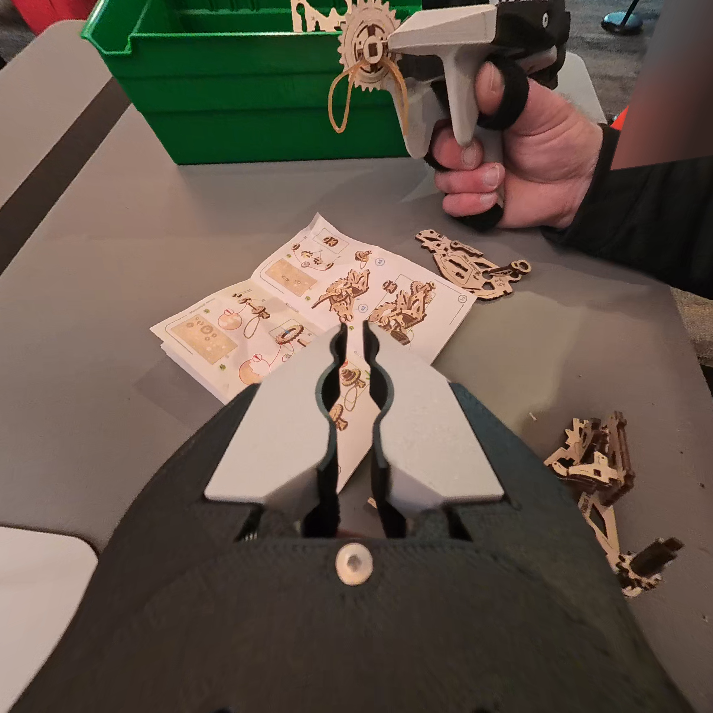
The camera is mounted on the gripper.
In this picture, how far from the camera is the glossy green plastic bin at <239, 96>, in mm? The glossy green plastic bin at <239, 96> appears at a camera distance of 256 millimeters.
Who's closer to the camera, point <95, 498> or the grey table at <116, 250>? In the depth comparison of point <95, 498> and the grey table at <116, 250>, the closer one is point <95, 498>.
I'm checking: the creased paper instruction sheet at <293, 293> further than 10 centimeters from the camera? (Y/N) Y
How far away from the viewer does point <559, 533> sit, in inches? Point <559, 533> is at a depth of 2.2 inches.
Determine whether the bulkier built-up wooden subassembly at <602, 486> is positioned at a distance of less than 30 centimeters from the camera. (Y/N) Y
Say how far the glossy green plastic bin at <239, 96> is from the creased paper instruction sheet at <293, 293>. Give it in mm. The actual distance between the glossy green plastic bin at <239, 96> and the creased paper instruction sheet at <293, 293> is close to 179 millimeters.
